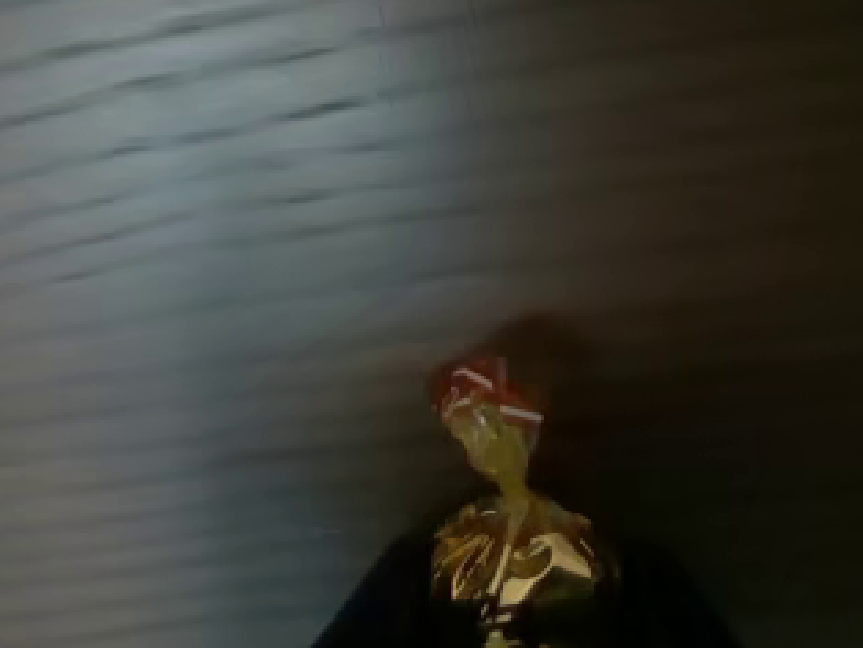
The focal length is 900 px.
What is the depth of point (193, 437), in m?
0.096
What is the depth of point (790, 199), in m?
0.090
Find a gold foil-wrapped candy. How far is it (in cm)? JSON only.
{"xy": [526, 575], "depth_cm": 8.3}
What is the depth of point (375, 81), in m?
0.087
